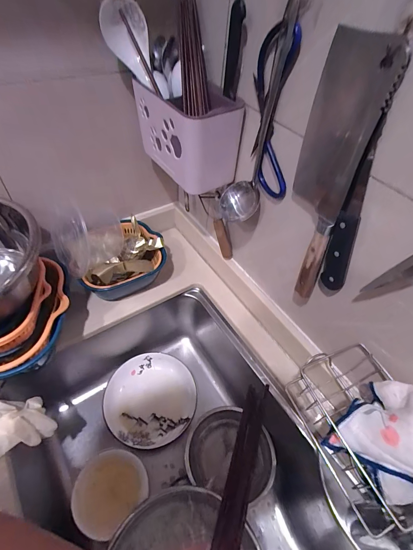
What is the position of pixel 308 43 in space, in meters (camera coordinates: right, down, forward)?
(0.108, -0.245, 0.307)

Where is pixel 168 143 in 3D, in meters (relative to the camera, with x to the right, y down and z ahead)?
(-0.060, -0.207, 0.456)

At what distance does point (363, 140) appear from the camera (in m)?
0.291

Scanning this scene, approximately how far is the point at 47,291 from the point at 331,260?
0.433 m

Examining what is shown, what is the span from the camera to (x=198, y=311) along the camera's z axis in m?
0.759

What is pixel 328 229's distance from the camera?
0.359m

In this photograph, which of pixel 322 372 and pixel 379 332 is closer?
pixel 379 332

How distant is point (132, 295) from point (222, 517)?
414 mm

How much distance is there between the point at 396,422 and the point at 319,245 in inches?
8.52

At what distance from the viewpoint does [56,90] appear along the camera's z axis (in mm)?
522

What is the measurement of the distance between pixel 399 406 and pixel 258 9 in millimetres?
492

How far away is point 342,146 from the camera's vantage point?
0.311 m

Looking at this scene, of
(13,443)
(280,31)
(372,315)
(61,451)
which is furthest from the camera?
(61,451)

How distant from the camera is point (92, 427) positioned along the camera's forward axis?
630mm

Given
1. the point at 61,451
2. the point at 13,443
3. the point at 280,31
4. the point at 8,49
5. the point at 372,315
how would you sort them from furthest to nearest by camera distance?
the point at 61,451 > the point at 8,49 > the point at 13,443 > the point at 372,315 > the point at 280,31

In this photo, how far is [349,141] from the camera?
0.302 metres

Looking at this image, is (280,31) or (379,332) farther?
(379,332)

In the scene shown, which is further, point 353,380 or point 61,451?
point 61,451

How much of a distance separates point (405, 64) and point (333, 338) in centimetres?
34.7

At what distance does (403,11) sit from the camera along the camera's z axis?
0.233 m

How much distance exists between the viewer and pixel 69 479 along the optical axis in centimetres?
54.8

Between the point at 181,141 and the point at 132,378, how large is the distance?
526mm

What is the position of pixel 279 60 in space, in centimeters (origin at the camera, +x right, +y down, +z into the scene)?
(8.3, -24.7, 33.2)
